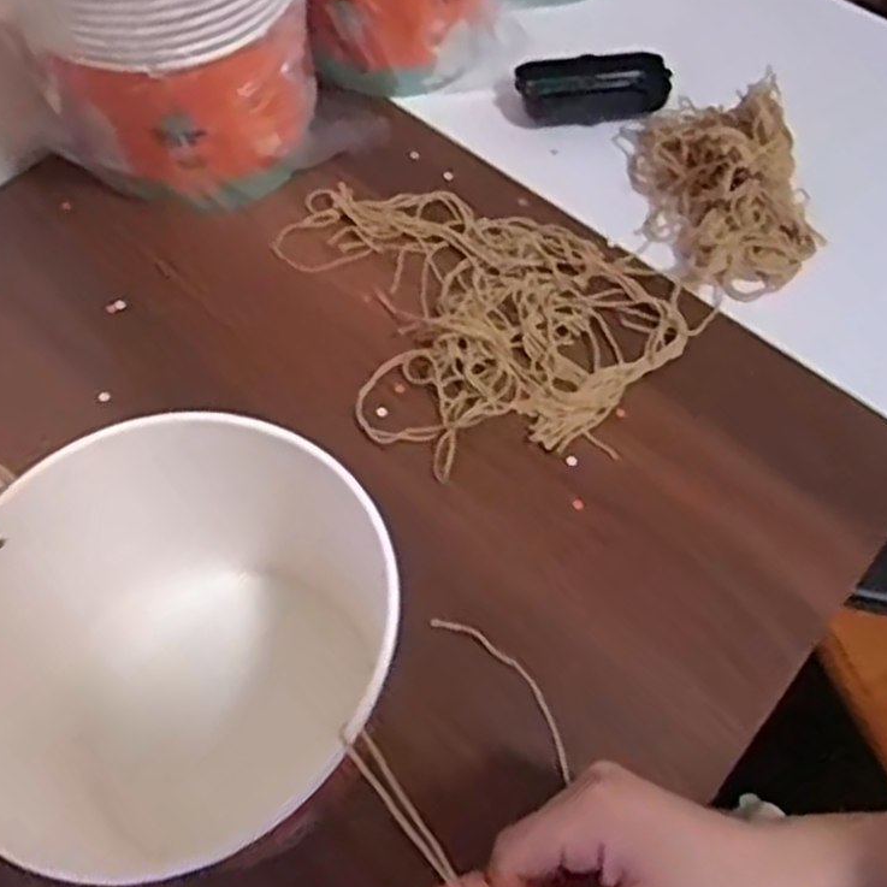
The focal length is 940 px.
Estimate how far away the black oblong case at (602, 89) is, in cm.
70.2
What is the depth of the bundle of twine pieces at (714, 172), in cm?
61.4
